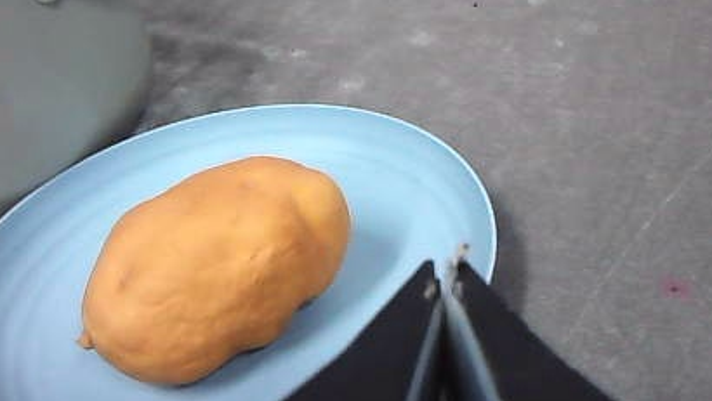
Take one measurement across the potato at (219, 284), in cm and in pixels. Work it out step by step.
Actual span: about 6.2 cm
Edges: (170, 188), (253, 350)
Apparent span = sqrt((253 - 170)^2 + (350 - 188)^2) = 182 px
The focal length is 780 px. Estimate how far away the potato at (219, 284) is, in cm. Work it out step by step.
Depth = focal length * actual span / apparent span = 780 * 6.2 / 182 = 26.6 cm
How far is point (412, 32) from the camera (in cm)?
49.0
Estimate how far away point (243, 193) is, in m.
0.264
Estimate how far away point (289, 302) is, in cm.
26.5
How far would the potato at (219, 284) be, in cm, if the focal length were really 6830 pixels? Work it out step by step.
Depth = focal length * actual span / apparent span = 6830 * 6.2 / 182 = 232.7 cm
